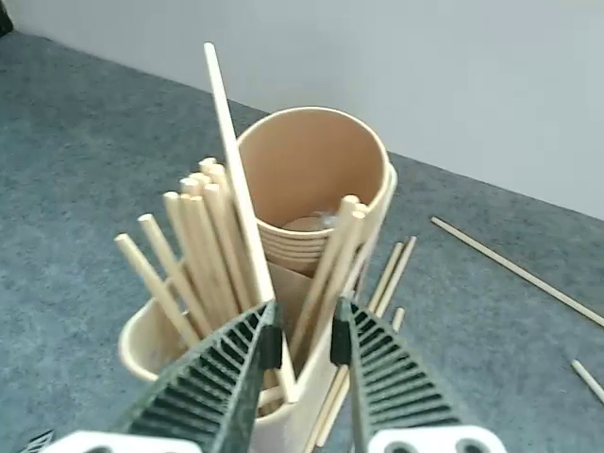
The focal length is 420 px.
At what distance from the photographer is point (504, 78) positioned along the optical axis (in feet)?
1.182

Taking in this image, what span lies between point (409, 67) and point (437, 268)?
18.4 centimetres

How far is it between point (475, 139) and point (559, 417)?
248mm

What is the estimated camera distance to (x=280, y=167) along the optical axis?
23.7 centimetres

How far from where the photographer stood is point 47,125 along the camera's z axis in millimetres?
472

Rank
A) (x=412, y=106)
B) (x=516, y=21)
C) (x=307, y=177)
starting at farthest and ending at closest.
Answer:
(x=412, y=106) > (x=516, y=21) > (x=307, y=177)

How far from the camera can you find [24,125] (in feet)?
1.547

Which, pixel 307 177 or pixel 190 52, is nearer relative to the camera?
pixel 307 177

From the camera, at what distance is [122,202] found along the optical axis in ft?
1.343

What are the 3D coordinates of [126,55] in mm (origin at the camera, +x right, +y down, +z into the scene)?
(-233, -214, 532)

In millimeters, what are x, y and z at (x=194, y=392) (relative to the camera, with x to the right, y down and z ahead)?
(-25, 35, 90)

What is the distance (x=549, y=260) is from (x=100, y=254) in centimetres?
40.0

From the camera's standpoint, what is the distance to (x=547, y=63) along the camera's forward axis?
338mm

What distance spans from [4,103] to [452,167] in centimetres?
51.4

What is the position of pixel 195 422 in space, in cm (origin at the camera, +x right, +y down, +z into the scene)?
(-2.3, 3.8, 8.3)

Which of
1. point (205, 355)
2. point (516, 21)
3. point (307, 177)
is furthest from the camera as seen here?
point (516, 21)

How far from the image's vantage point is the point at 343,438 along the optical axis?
29.1 centimetres

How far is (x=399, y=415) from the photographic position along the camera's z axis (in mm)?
83

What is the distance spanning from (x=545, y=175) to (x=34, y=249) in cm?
47.6

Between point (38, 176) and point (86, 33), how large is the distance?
0.714ft

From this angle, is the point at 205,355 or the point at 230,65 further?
the point at 230,65

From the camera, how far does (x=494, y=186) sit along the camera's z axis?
17.08 inches

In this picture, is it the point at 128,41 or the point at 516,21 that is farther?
the point at 128,41
